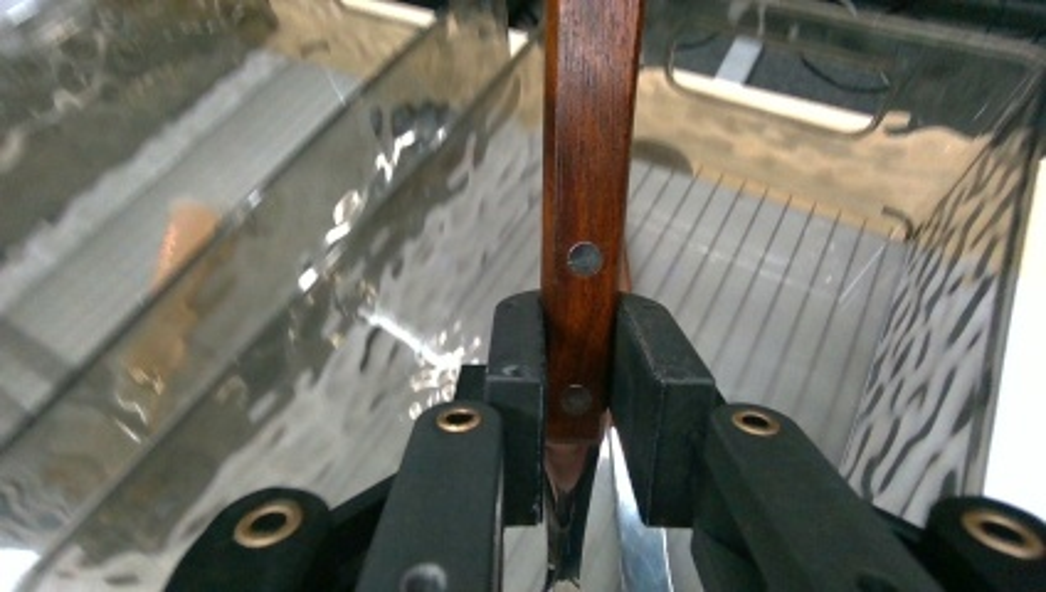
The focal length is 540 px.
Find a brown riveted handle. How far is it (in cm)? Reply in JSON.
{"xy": [593, 28], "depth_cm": 7.1}
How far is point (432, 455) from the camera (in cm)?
6.2
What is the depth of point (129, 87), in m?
0.256
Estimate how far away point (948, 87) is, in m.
0.176
